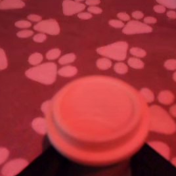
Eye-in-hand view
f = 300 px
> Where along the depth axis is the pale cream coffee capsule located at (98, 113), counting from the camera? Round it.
10cm.
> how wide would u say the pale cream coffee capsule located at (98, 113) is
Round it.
3cm.
